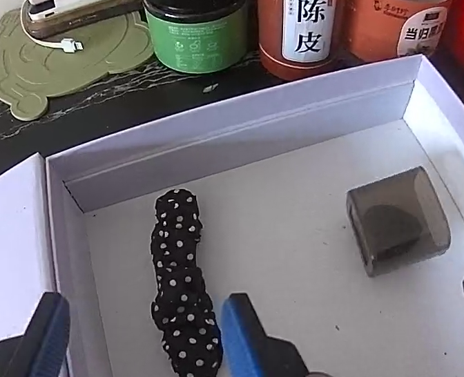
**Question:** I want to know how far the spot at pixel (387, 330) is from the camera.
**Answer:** 20.4 cm

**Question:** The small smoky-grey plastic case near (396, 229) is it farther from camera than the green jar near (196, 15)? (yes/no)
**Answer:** no

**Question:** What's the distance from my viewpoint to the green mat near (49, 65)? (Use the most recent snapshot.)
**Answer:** 31.5 cm

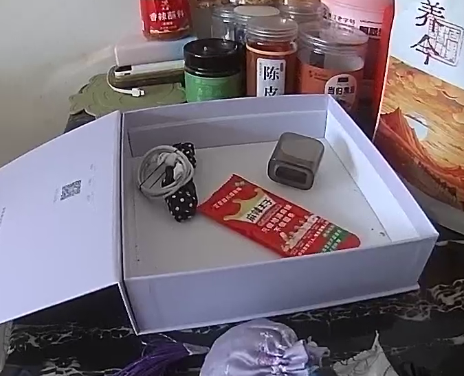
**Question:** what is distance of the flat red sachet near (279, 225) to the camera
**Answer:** 35.2 cm

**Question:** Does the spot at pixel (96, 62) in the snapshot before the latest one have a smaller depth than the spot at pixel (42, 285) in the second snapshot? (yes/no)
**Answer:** no

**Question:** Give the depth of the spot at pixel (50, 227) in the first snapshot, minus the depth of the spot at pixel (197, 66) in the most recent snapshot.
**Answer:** -32.0 cm

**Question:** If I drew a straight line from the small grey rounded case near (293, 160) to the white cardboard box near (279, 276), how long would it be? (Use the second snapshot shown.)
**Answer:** 14.9 cm

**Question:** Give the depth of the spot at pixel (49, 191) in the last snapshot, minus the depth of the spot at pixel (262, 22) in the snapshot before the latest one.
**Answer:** 7.3 cm

